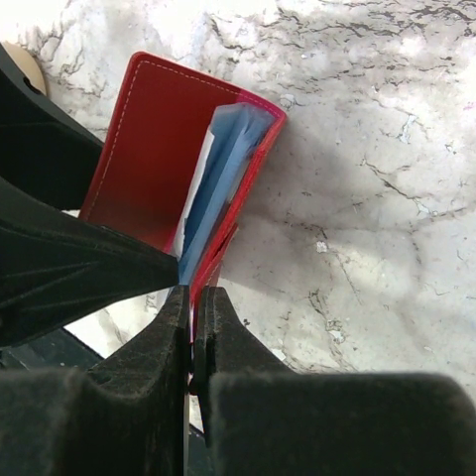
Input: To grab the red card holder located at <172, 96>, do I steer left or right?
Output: For the red card holder located at <172, 96>, it's left.
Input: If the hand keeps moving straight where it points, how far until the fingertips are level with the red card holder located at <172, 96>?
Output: Close to 77 millimeters.
